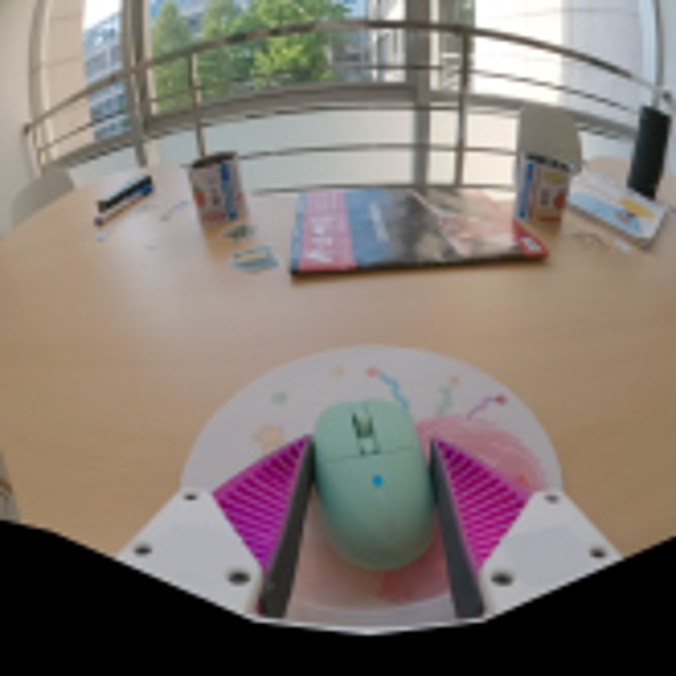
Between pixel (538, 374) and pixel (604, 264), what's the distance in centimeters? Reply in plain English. Straight-line distance, pixel (538, 374) to pixel (604, 264): 22.1cm.
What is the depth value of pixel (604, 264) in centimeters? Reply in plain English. The camera is separated from pixel (604, 264) by 33.1cm.
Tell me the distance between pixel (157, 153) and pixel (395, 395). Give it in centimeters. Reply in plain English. Straight-line distance, pixel (157, 153) to pixel (395, 395): 206.3cm.
